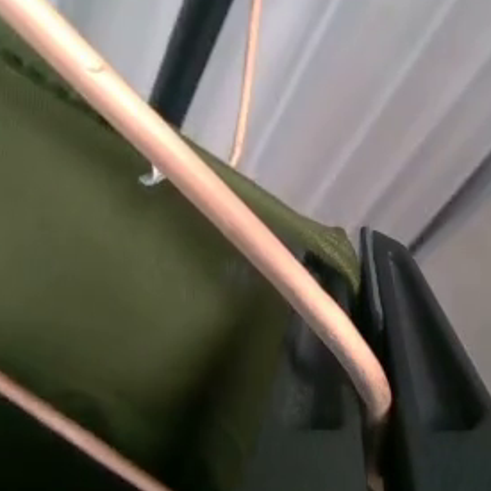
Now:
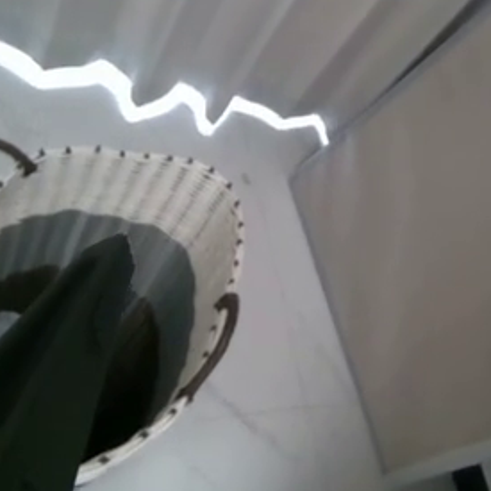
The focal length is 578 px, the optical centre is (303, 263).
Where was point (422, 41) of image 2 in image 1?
[445, 197]
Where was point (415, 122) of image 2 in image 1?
[455, 277]
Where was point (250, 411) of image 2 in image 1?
out of view
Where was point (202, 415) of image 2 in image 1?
out of view
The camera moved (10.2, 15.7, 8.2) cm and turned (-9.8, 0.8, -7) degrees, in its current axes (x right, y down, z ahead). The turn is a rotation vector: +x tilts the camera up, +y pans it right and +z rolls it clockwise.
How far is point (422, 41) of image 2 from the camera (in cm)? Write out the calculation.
Same point in image 1: (445, 197)
Lens distortion: small
Without the rotation = (445, 197) rotated by (9.8, -0.8, 7) degrees = (454, 113)
Disparity in y = 113 - 41 = 72 px
Pixels from centre = 113 - 263 = -150 px
Depth = (focal length · move down - pixels from centre · move ahead) / disparity = (578 · 15.7 - (-150) · 8.2) / 72 = (9074.6 - (-1230)) / 72 = 10304.6 / 72 = 143.1 cm
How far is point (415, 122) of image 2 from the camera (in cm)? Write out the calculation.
Same point in image 1: (455, 277)
Lens distortion: small
Without the rotation = (455, 277) rotated by (9.8, -0.8, 7) degrees = (451, 196)
Disparity in y = 196 - 122 = 74 px
Pixels from centre = 196 - 263 = -67 px
Depth = (focal length · move down - pixels from centre · move ahead) / disparity = (578 · 15.7 - (-67) · 8.2) / 74 = (9074.6 - (-549.4)) / 74 = 9624 / 74 = 130.1 cm
